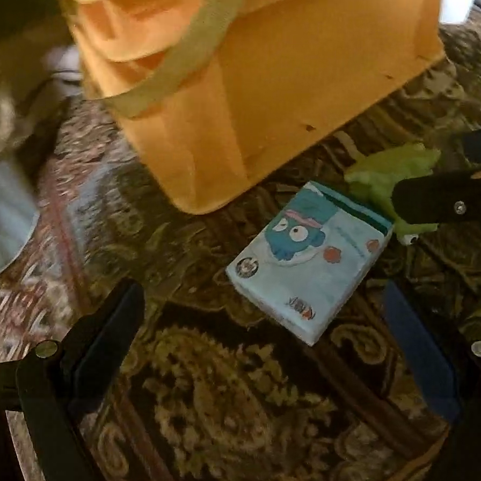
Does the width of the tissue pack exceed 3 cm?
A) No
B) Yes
B

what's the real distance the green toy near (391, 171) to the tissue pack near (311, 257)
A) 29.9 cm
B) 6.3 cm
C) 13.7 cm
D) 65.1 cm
B

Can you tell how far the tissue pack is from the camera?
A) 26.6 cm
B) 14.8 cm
B

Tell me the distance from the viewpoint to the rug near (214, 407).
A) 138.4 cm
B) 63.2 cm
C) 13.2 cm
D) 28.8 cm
C

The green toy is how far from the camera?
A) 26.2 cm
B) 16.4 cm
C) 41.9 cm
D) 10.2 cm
B

